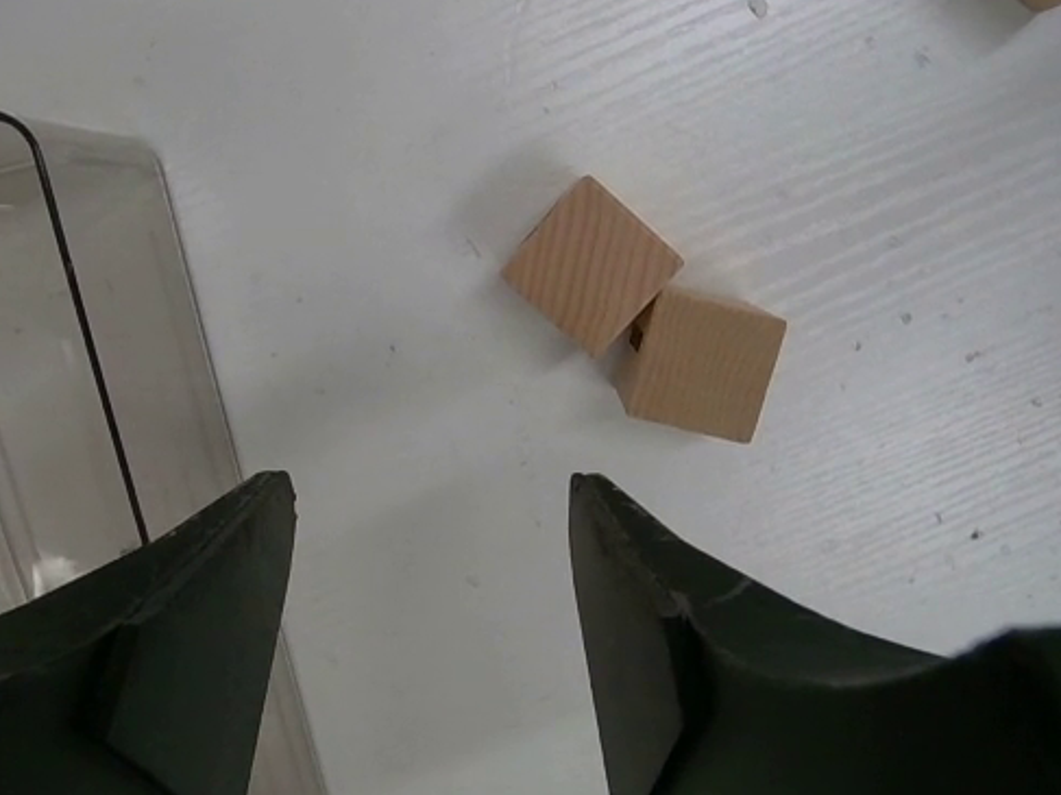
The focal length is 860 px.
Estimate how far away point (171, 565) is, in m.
0.10
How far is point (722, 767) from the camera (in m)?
0.06
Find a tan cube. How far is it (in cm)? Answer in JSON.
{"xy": [593, 264], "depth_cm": 18.9}
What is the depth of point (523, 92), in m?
0.21
